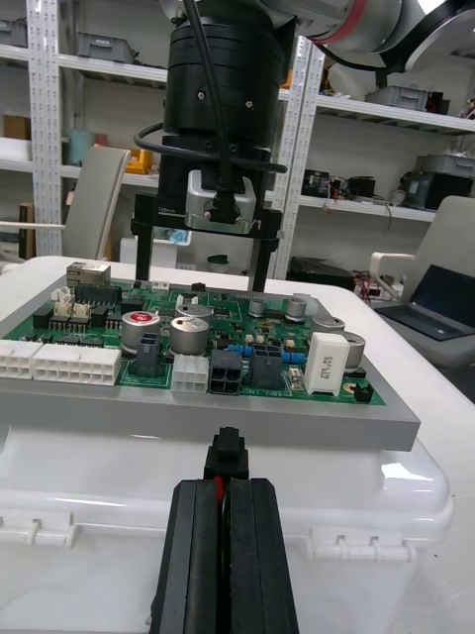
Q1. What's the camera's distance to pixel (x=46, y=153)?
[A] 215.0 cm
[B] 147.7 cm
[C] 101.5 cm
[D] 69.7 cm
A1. [A] 215.0 cm

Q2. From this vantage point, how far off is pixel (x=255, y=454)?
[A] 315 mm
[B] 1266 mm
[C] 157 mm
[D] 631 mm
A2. [C] 157 mm

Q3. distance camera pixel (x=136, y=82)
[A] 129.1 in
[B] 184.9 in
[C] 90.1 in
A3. [C] 90.1 in

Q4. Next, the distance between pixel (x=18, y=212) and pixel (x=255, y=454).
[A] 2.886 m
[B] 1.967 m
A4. [A] 2.886 m

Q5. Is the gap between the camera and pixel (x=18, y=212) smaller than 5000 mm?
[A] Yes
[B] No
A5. [A] Yes

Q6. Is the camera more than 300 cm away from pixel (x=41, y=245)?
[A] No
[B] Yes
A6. [A] No

